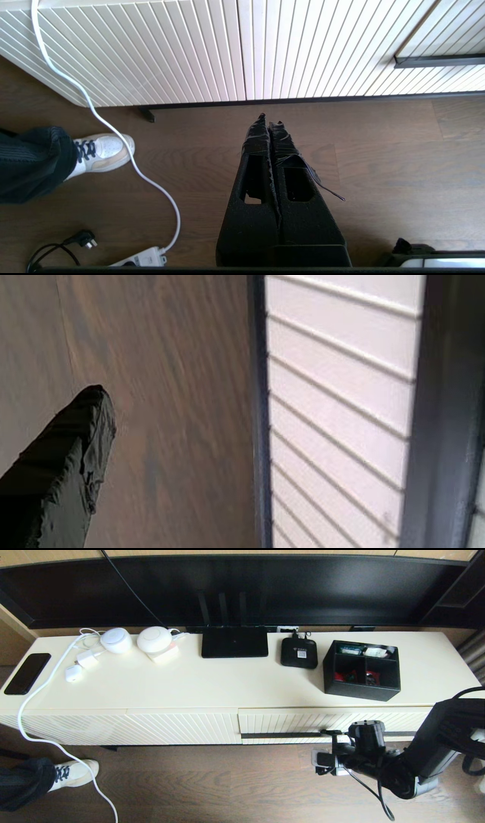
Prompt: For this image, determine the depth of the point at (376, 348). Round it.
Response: Roughly 7 inches.

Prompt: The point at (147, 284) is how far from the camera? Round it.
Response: Roughly 14 inches.

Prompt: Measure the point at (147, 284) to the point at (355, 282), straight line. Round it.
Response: Roughly 8 inches.

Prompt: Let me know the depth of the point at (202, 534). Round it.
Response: Roughly 18 inches.

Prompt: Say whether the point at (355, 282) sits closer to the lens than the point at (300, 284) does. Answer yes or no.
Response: Yes.

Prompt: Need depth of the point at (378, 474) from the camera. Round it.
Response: Roughly 7 inches.

